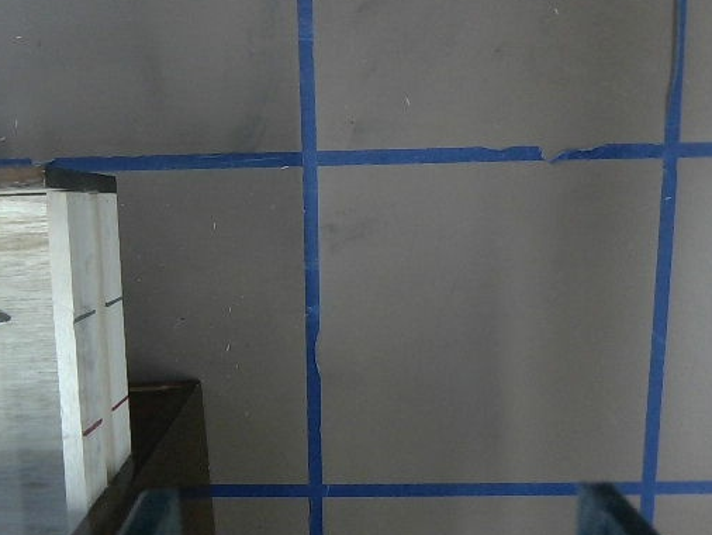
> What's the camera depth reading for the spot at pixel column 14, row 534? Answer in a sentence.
The depth of the spot at pixel column 14, row 534 is 34.0 centimetres.
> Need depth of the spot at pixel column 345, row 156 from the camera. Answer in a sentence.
The range from the camera to the spot at pixel column 345, row 156 is 43.8 centimetres.
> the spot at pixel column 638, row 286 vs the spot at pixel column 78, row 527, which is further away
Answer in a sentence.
Comparing the spot at pixel column 638, row 286 with the spot at pixel column 78, row 527, the object at greater depth is the spot at pixel column 638, row 286.
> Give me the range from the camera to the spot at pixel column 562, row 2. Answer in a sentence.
From the lens, the spot at pixel column 562, row 2 is about 42.3 centimetres away.
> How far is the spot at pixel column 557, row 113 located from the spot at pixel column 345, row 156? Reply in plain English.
Straight-line distance, the spot at pixel column 557, row 113 to the spot at pixel column 345, row 156: 14.2 centimetres.
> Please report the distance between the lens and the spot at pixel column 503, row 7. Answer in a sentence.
From the viewpoint of this photo, the spot at pixel column 503, row 7 is 42.3 centimetres away.
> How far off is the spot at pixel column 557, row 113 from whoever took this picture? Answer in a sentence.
Relative to the camera, the spot at pixel column 557, row 113 sits at a depth of 43.5 centimetres.
